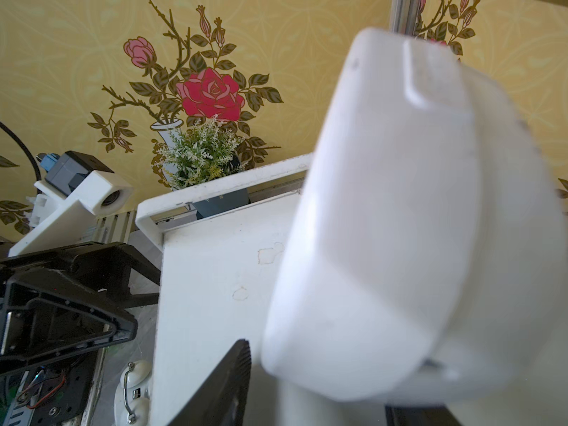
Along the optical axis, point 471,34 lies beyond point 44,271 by 18.9 cm.
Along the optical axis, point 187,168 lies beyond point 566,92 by 23.2 cm.
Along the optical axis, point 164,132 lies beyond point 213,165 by 8.4 cm.
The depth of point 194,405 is 6.5 cm.
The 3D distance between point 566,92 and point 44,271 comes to 57.1 cm.
